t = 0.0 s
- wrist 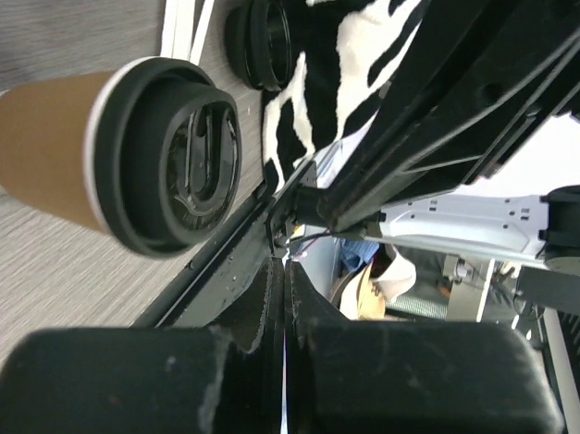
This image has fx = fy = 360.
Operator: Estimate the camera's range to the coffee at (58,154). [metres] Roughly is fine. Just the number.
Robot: 0.14
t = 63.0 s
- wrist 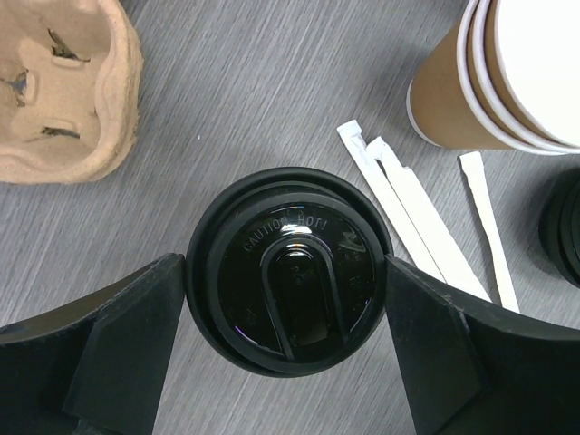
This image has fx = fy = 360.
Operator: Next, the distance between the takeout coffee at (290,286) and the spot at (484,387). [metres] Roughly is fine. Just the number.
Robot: 0.07
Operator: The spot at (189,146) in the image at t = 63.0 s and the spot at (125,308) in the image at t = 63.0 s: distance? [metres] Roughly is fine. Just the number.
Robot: 0.16
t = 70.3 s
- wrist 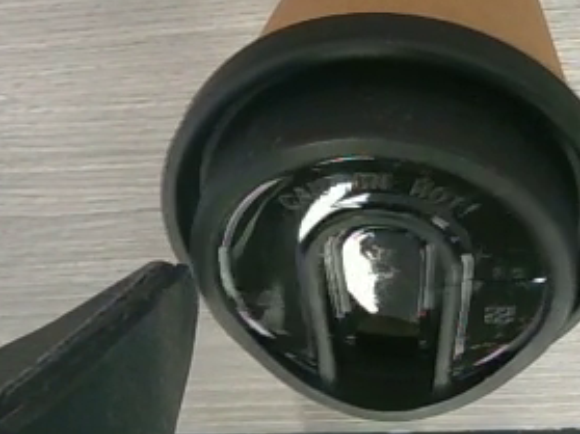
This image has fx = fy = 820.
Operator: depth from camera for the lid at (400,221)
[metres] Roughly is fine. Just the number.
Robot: 0.13
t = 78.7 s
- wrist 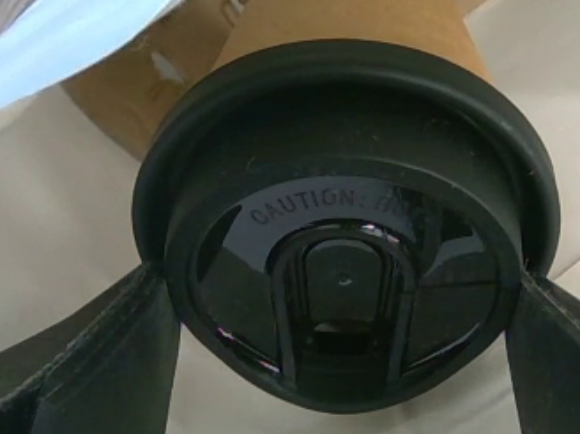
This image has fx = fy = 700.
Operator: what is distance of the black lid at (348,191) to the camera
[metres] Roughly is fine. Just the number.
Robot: 0.12
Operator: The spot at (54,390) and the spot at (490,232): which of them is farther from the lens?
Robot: spot at (490,232)
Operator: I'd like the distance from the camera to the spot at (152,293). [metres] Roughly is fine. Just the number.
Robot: 0.12
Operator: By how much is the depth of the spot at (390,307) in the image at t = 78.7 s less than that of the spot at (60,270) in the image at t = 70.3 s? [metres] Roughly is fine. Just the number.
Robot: 0.18
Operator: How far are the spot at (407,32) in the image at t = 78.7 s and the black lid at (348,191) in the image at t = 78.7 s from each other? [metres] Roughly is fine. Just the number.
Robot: 0.04
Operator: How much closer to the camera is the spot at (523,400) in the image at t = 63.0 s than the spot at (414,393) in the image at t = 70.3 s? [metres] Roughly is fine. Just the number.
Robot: 0.09
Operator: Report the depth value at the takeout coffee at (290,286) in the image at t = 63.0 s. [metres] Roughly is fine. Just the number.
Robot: 0.13
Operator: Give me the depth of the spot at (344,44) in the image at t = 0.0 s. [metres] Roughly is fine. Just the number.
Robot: 0.42
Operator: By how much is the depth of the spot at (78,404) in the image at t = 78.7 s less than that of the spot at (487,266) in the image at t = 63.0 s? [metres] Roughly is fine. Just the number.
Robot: 0.16
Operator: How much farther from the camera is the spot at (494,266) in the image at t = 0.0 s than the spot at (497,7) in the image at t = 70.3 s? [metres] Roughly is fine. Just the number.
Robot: 0.88
